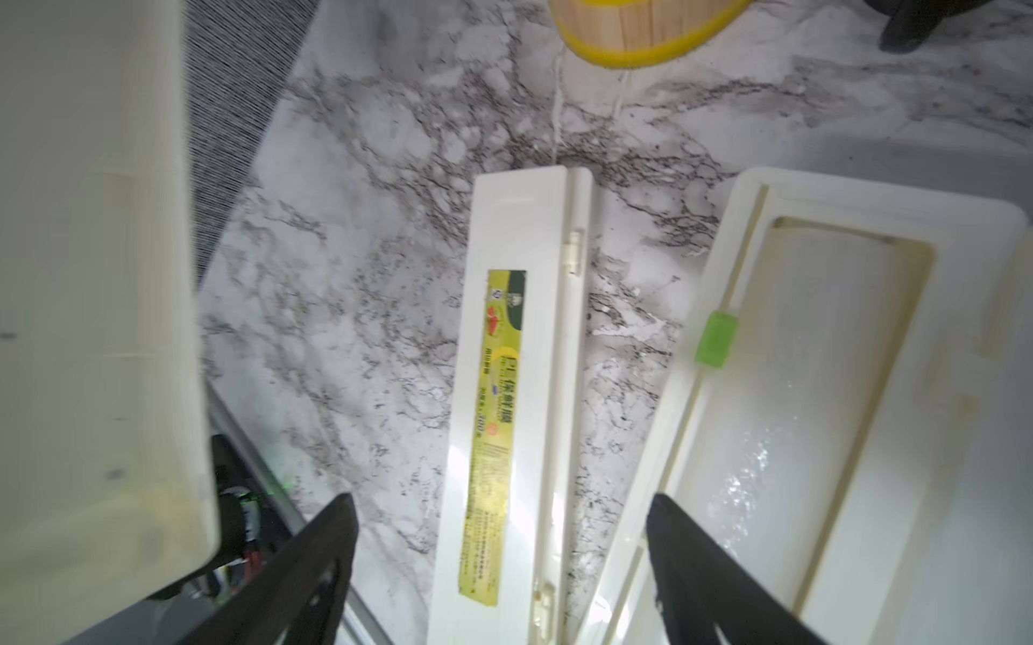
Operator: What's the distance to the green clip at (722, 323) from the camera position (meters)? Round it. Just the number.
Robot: 0.16
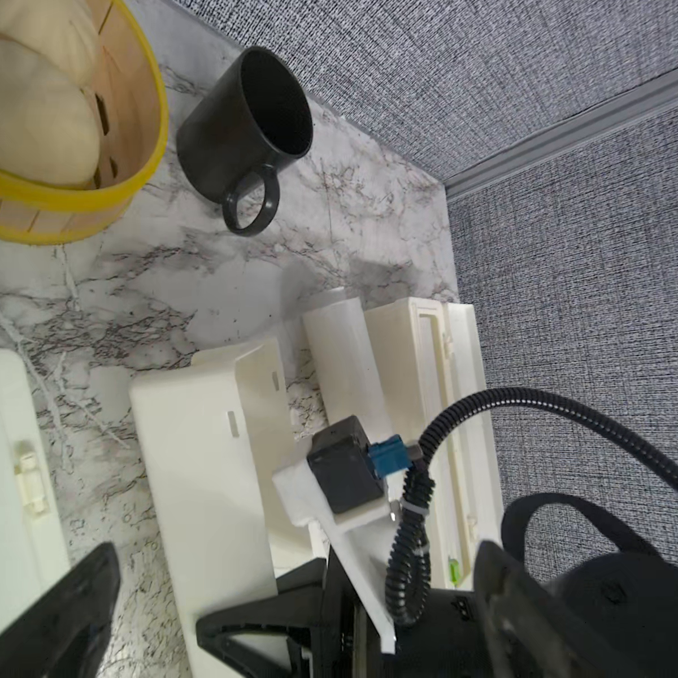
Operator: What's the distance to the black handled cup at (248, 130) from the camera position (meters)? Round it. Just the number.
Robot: 0.28
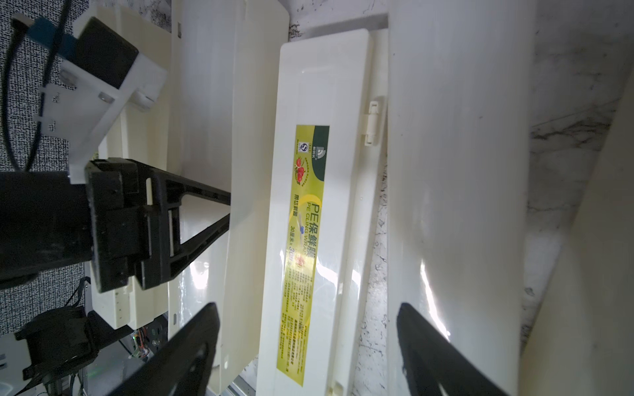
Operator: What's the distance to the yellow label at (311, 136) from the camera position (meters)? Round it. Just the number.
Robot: 0.17
